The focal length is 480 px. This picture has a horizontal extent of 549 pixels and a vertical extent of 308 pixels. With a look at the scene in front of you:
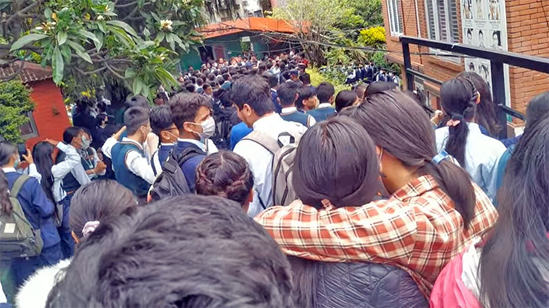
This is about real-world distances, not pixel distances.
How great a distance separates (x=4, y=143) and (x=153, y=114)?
1.06 m

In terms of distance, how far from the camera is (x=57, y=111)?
10891mm

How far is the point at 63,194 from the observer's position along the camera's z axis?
13.0ft

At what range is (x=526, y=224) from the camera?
111 cm

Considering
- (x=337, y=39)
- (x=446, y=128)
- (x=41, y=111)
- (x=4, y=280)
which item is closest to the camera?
(x=446, y=128)

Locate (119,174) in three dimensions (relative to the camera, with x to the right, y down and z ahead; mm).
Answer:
(-1149, 154, 3541)

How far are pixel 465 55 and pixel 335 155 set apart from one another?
2.20 metres

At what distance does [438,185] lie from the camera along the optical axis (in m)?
1.68

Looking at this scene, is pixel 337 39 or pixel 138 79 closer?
pixel 138 79

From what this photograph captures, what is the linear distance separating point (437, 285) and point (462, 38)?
704cm

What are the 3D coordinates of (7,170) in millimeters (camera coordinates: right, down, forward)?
(-1853, 114, 3320)

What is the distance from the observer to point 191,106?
3.18 m

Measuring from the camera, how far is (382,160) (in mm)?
1815

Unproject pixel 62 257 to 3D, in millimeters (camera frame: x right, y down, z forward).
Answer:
(-1609, 787, 3631)

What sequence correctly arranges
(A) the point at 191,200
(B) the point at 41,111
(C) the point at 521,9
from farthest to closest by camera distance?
(B) the point at 41,111 > (C) the point at 521,9 > (A) the point at 191,200

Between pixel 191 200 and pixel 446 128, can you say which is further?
pixel 446 128

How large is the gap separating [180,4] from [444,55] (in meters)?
3.43

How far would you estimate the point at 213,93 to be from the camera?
316 inches

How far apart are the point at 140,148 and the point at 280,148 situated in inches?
51.8

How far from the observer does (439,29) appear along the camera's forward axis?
8.59 meters

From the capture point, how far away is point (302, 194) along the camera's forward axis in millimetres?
1550

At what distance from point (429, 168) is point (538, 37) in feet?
16.7
